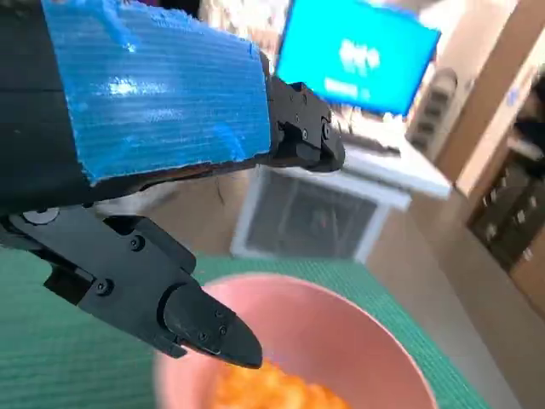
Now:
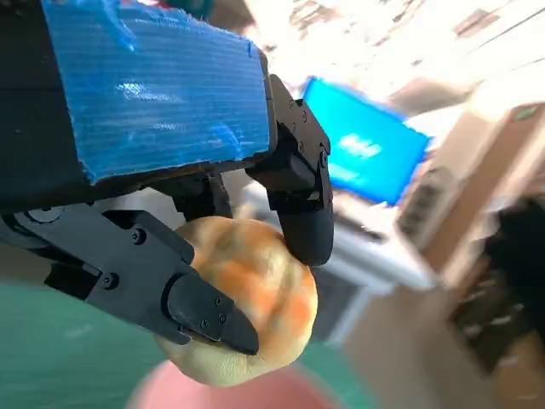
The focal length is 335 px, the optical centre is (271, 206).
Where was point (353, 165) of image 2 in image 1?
[356, 78]
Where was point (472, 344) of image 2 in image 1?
[491, 243]
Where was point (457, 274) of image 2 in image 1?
[473, 180]
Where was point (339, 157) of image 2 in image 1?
[335, 71]
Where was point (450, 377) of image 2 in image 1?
[472, 276]
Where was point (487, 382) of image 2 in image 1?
[508, 275]
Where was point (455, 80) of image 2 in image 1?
out of view
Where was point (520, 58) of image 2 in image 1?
out of view
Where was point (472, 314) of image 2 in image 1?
[490, 216]
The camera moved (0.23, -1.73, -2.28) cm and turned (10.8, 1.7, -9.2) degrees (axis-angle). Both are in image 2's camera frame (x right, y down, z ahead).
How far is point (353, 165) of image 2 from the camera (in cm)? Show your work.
Same point in image 1: (356, 78)
Lens distortion: small
With the camera's turn undone = (356, 78) rotated by (-10.8, -1.7, 9.2) degrees = (355, 160)
Parallax in y = 160 − 165 = -5 px, too small to triangulate
Estimated depth ≈ 124.3 cm
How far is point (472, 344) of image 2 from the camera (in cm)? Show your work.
Same point in image 1: (491, 243)
Lens distortion: small
With the camera's turn undone = (491, 243) rotated by (-10.8, -1.7, 9.2) degrees = (473, 343)
Parallax in x = 473 − 472 = 1 px, too small to triangulate
Estimated depth ≈ 237.7 cm
